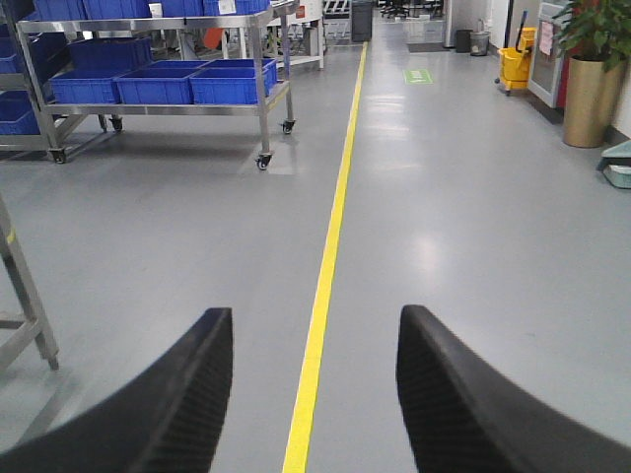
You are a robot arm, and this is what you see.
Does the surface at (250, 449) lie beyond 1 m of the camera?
yes
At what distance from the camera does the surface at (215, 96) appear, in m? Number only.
3.00
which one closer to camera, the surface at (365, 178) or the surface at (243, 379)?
surface at (243, 379)
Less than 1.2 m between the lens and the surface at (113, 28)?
no
